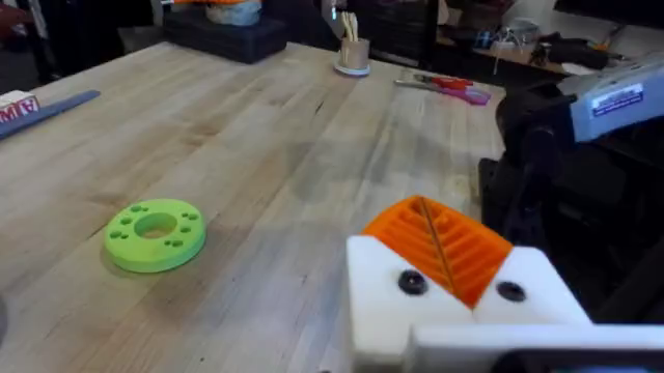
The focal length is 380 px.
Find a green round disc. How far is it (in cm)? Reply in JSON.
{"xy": [156, 231], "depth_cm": 37.6}
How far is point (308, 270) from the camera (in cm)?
36.4
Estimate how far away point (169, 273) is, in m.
0.34
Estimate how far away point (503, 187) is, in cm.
46.7
